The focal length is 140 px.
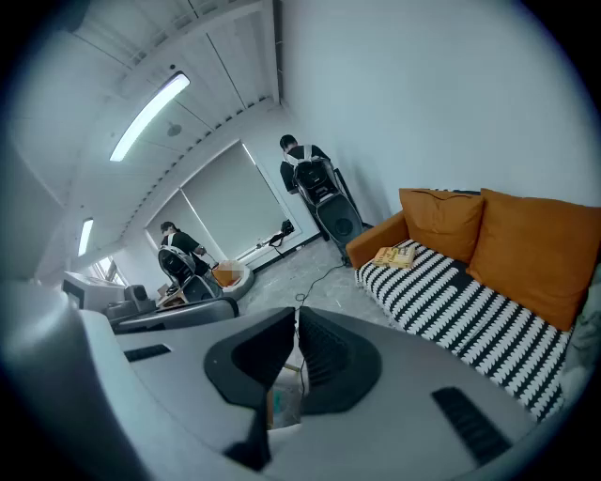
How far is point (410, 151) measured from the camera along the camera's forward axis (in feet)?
2.159

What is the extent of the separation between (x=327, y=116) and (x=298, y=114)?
96.6 centimetres

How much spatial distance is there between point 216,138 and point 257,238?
7.314 feet

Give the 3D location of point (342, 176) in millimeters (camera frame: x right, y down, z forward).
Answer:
(632, -945, 1955)

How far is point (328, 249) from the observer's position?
225.0 centimetres

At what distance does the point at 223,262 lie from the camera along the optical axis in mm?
2878

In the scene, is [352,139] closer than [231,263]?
Yes

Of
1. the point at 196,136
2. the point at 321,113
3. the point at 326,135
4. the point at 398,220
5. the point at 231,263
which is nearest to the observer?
the point at 398,220

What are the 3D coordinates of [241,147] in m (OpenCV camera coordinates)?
(-1.141, -1.834, 2.400)

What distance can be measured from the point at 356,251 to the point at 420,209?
1.559 feet

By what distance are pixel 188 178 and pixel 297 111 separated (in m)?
2.506

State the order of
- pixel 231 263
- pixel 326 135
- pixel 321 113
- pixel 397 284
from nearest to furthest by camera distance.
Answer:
pixel 397 284 → pixel 321 113 → pixel 326 135 → pixel 231 263

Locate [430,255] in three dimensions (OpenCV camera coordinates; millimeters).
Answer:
(746, 87, 638)

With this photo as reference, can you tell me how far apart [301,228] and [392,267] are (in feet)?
7.107

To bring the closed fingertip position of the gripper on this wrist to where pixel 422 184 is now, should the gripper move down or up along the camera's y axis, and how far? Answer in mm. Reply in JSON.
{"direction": "up", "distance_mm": 415}

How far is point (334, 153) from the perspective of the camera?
1.702 m

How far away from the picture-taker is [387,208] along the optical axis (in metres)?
1.312

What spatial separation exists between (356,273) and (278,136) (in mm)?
2674

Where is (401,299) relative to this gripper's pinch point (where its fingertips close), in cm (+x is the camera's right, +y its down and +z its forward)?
(49.0, 22.9, 45.4)

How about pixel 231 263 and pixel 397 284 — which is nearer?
pixel 397 284

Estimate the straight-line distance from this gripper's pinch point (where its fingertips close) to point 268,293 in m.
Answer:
2.108

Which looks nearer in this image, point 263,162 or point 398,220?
point 398,220

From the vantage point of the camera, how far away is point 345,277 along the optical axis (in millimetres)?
1475

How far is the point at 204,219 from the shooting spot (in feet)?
9.199

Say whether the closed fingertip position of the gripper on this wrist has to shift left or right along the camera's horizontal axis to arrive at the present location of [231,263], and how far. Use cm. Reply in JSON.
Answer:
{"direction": "left", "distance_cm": 149.0}

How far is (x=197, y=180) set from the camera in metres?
2.543

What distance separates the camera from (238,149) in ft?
7.919
